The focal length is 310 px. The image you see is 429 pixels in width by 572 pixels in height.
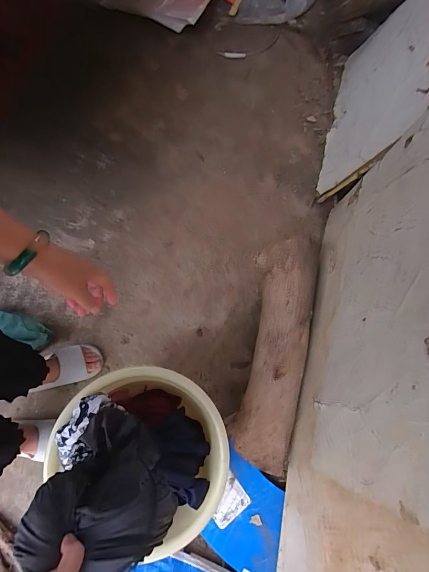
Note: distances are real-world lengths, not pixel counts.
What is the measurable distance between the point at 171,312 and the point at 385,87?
963mm

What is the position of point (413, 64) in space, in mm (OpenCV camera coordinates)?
(551, -616, 946)

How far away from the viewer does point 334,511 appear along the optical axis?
58.6 cm

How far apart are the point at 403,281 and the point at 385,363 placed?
0.518ft

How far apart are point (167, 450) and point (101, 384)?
0.167m

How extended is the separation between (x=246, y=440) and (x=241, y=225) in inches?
26.45

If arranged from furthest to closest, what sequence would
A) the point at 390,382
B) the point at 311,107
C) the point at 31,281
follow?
1. the point at 311,107
2. the point at 31,281
3. the point at 390,382

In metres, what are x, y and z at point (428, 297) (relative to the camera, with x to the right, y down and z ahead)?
(0.350, 0.021, 0.540)

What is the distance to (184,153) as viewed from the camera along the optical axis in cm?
120.2

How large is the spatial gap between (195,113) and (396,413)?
1.239 meters

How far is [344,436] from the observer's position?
62.8cm

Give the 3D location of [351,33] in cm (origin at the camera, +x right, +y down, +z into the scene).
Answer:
(49.9, -92.9, 124.4)

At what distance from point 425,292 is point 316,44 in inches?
48.51

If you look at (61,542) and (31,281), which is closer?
(61,542)

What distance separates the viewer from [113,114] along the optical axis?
3.965ft

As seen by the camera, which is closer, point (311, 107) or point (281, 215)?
point (281, 215)

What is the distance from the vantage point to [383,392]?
1.831ft

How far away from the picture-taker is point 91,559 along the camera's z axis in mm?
334

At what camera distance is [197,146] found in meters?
1.220

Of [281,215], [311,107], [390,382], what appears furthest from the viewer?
[311,107]

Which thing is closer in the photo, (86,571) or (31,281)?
(86,571)

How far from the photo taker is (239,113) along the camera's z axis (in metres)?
1.271

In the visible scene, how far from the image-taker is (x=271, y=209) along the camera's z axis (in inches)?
44.46
